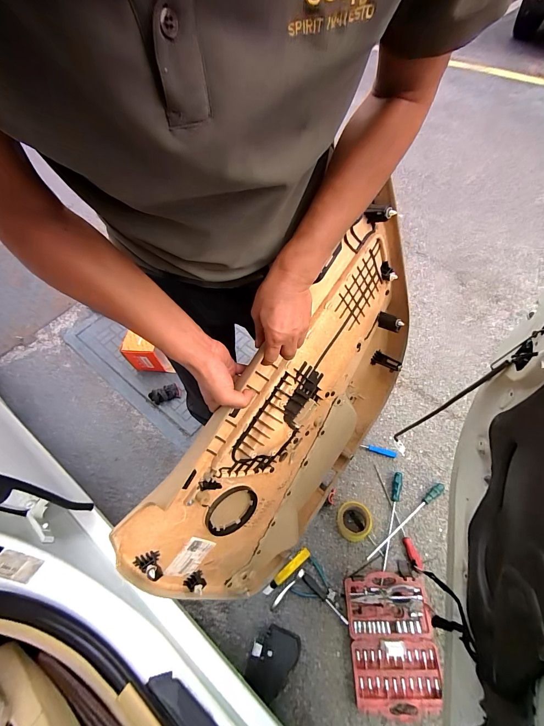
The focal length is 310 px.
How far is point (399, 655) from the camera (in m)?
0.882
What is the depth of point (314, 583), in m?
0.961
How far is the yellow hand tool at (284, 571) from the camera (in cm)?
99.0
